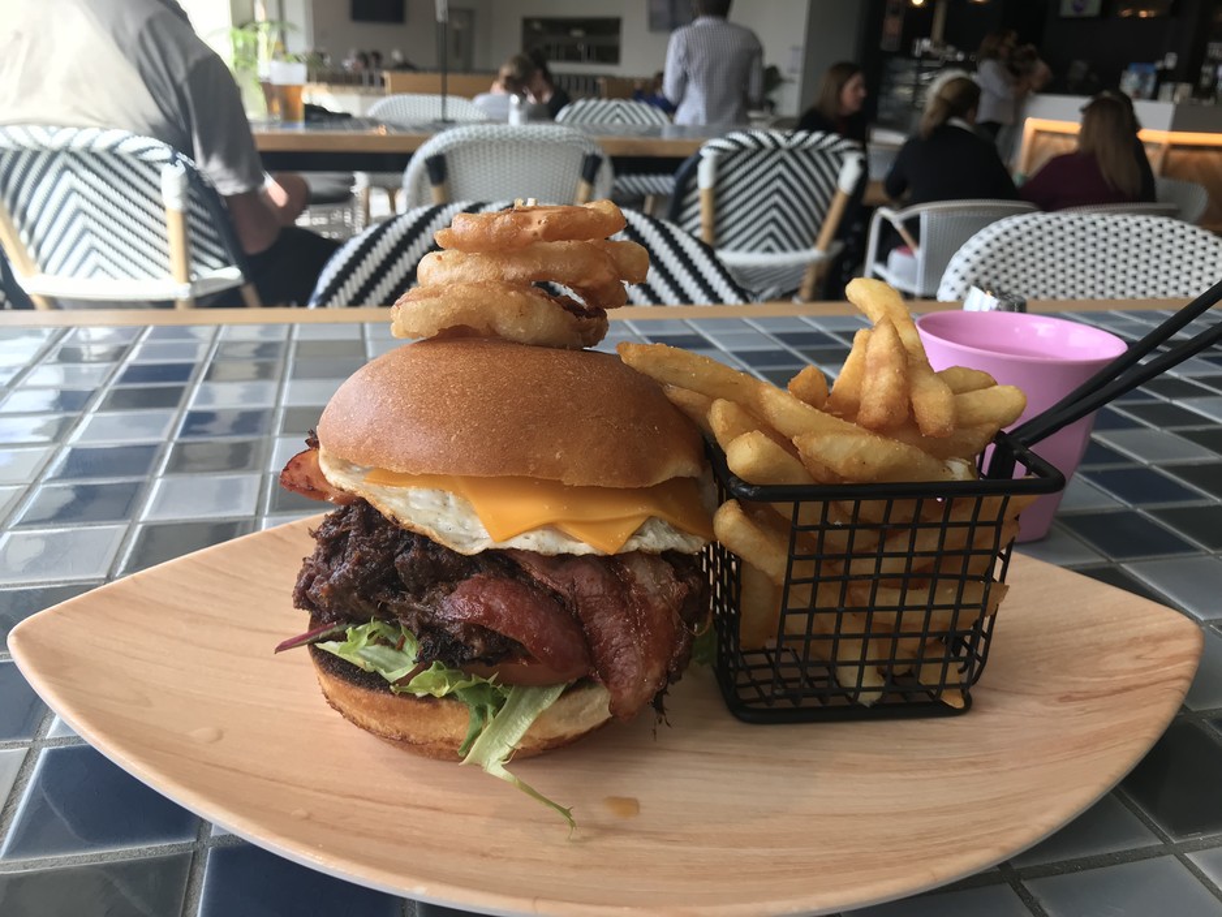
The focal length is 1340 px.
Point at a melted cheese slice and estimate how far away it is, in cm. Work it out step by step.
Position in the image: (566, 506)
Opposite edges: (365, 479), (711, 521)
Size in pixels = sqrt((711 - 365)^2 + (521 - 479)^2) = 349 px
Real size: about 9.8 cm
Distance from the camera = focal length * real size / size in pixels = 1340 * 9.8 / 349 = 37.6 cm
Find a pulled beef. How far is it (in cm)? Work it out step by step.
Position in the image: (512, 601)
Opposite edges: (305, 565), (692, 632)
Size in pixels = sqrt((692 - 305)^2 + (632 - 565)^2) = 393 px
Real size: about 11.1 cm
Distance from the camera = focal length * real size / size in pixels = 1340 * 11.1 / 393 = 37.8 cm
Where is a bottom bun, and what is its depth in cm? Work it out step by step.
Position in the image: (446, 714)
Opposite edges: (323, 693), (602, 724)
Size in pixels = sqrt((602 - 323)^2 + (724 - 693)^2) = 281 px
Real size: about 7.9 cm
Distance from the camera = focal length * real size / size in pixels = 1340 * 7.9 / 281 = 37.7 cm
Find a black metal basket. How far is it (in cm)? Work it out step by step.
Position in the image: (870, 593)
Opposite edges: (719, 681), (1063, 481)
Size in pixels = sqrt((1063 - 719)^2 + (681 - 481)^2) = 398 px
Real size: about 11.5 cm
Distance from the camera = focal length * real size / size in pixels = 1340 * 11.5 / 398 = 38.7 cm
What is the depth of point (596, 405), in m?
0.377
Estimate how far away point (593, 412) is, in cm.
37.5
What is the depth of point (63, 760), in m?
0.371
